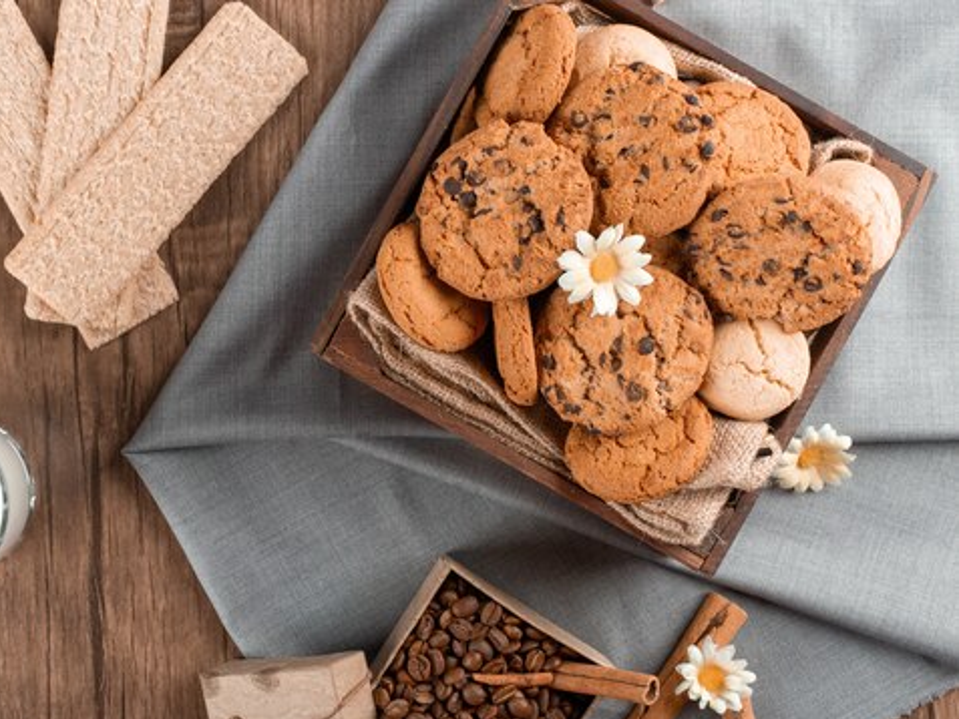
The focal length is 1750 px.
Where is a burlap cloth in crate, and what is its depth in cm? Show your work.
Position in the image: (545, 432)
Edge pixels: (348, 316), (750, 489)
Size in the image = √((750 − 348)² + (489 − 316)²) = 438 px
True size ≈ 15.8 cm
Distance = focal length × true size / size in the image = 1750 × 15.8 / 438 = 63.1 cm
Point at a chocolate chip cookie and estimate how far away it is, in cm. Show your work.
Position in the image: (781, 252)
Edge pixels: (690, 240), (869, 266)
Size in the image = √((869 − 690)² + (266 − 240)²) = 181 px
True size ≈ 6.1 cm
Distance = focal length × true size / size in the image = 1750 × 6.1 / 181 = 59.0 cm
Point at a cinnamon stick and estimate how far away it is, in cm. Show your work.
Position in the image: (584, 681)
Edge pixels: (475, 675), (658, 687)
Size in the image = √((658 − 475)² + (687 − 675)²) = 183 px
True size ≈ 7.0 cm
Distance = focal length × true size / size in the image = 1750 × 7.0 / 183 = 66.9 cm
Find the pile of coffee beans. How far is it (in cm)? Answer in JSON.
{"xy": [471, 707], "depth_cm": 68.5}
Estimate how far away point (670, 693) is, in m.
0.720
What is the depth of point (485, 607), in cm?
68.7
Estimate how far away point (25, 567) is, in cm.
73.5
